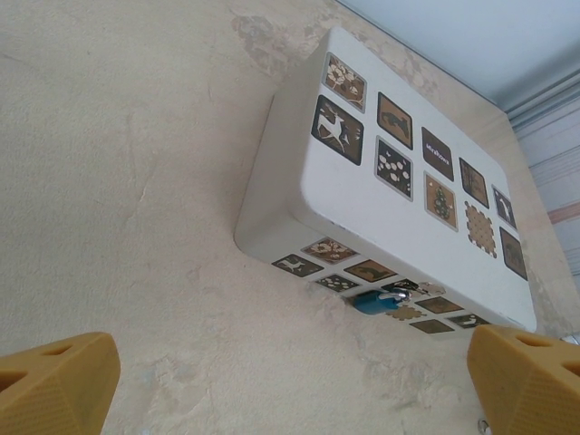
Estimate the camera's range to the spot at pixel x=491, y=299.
From where the picture was taken, the spot at pixel x=491, y=299 is about 25.6 cm away.
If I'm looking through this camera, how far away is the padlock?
The estimated depth of the padlock from the camera is 26.4 cm.
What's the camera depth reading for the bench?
I can't spot any bench.
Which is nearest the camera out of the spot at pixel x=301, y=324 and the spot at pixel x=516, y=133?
Depth-wise, of the spot at pixel x=301, y=324 and the spot at pixel x=516, y=133, the nearer is the spot at pixel x=301, y=324.
